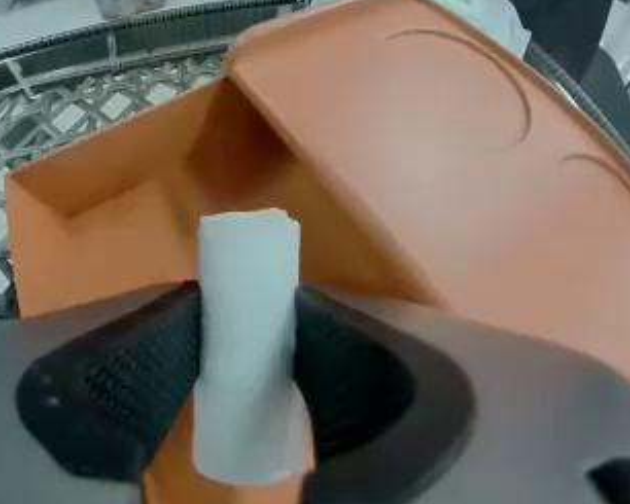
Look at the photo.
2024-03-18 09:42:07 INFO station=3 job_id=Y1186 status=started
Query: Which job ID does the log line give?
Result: The log line gives the job ID Y1186.
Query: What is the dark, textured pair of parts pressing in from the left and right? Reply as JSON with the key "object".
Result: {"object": "gripper fingers"}
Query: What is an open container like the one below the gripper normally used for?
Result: It is normally used for holding and storing things.
Query: Measure the open orange box located at [116, 217] to the small white roll located at [248, 295], straight line. (in centimeters) No need to be exact. Just the number.
Result: 11
Query: Of the open orange box located at [116, 217] and the small white roll located at [248, 295], which has the smaller depth?
Result: small white roll
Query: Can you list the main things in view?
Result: I can see a white cylinder-shaped object, two dark gripper fingers, an orange box with a lid-like panel, and a patterned surface in the background.
